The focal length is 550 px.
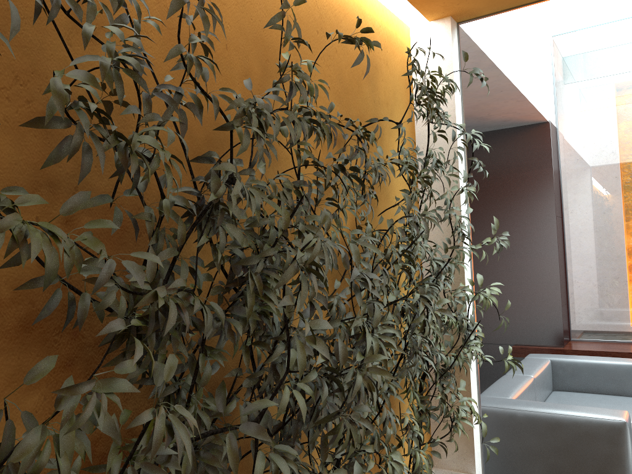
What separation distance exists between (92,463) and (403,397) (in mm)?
1872

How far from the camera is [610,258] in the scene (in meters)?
5.94

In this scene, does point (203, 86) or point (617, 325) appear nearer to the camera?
point (203, 86)

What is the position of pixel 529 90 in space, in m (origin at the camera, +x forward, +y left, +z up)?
(5.03, -1.96, 1.35)

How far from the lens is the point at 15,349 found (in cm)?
119

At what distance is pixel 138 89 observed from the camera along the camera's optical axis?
1.27m

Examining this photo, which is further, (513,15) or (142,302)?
(513,15)

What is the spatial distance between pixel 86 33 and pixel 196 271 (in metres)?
0.57

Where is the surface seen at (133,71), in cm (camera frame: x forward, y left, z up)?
(120, 40, 36)

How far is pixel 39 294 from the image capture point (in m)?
1.25

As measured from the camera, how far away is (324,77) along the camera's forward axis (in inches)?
94.3

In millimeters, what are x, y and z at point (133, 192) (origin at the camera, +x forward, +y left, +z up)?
(1330, 445, 107)

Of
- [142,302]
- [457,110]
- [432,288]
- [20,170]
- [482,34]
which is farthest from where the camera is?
[482,34]

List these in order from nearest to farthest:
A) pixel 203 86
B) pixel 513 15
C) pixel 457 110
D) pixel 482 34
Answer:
pixel 203 86 → pixel 457 110 → pixel 482 34 → pixel 513 15

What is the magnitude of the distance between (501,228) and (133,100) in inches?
207

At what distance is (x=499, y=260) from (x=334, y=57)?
14.0ft

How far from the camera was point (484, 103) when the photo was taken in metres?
5.05

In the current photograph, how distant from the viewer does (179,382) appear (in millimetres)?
1355

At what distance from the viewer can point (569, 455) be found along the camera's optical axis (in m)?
3.19

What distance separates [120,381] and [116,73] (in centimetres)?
66

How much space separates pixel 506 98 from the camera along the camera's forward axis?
490 cm

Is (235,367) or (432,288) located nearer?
(235,367)

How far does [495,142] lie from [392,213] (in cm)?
372
